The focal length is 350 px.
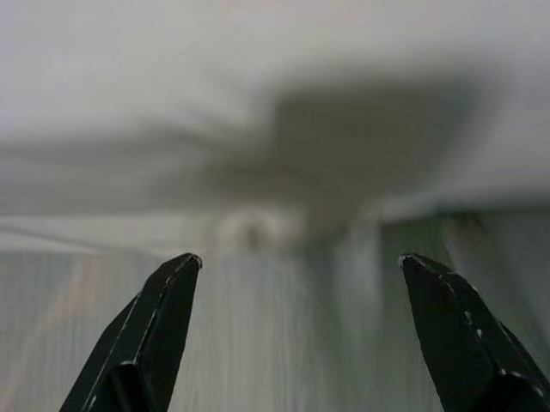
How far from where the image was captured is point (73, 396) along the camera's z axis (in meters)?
0.064

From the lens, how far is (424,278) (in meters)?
0.099

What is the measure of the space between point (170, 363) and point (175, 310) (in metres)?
0.012

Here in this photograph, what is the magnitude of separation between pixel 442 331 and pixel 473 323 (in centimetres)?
1.2

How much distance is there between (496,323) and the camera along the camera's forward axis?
2.98 inches

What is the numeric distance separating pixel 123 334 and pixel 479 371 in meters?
0.073

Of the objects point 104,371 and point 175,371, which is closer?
point 104,371

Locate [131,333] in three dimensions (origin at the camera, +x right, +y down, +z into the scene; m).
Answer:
(-0.030, 0.027, 0.072)

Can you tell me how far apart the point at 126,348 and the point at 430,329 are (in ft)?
0.244

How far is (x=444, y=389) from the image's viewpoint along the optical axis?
0.083 meters

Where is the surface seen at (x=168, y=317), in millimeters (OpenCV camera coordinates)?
(-26, 27, 83)

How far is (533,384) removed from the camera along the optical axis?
65mm

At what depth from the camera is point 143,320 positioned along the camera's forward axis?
0.248 ft

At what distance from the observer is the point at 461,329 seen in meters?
0.078

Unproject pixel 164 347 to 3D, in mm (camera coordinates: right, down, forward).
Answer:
(-26, 33, 81)

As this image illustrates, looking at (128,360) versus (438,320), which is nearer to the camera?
(128,360)

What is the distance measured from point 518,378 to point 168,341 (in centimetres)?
7.3

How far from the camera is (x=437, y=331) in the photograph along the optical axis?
89 millimetres

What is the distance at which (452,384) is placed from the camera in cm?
8.0
